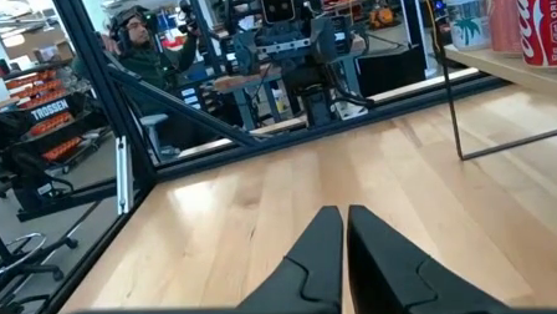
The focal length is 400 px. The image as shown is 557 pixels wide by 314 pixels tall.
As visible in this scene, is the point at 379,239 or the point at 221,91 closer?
the point at 379,239

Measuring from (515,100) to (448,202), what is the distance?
0.32m

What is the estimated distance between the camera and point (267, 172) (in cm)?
67.8

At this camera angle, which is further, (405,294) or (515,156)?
(515,156)

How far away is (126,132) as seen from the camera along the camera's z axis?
0.77 meters

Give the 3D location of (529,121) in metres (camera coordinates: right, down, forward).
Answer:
(0.351, -0.050, 0.545)

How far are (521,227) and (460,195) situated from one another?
0.09 meters

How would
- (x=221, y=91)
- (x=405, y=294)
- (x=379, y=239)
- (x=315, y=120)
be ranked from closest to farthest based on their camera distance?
(x=405, y=294), (x=379, y=239), (x=315, y=120), (x=221, y=91)

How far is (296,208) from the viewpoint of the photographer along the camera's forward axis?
0.52m

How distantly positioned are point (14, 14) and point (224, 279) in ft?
16.51

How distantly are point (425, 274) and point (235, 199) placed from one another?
0.56 meters

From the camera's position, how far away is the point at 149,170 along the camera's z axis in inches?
31.35

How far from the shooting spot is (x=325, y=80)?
0.73 metres

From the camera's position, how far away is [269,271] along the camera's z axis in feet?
1.37

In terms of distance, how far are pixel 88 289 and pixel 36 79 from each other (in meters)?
4.56

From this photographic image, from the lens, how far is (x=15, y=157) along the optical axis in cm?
79.8

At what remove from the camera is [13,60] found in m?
4.37

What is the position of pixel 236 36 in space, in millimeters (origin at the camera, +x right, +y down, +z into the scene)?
(-57, -167, 569)

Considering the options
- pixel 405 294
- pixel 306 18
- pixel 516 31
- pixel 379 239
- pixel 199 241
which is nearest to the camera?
pixel 405 294

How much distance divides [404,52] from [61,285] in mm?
2772

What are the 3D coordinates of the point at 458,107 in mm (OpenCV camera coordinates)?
(310, -85, 681)

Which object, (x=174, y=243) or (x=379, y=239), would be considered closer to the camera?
(x=379, y=239)

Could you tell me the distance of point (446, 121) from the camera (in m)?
0.64
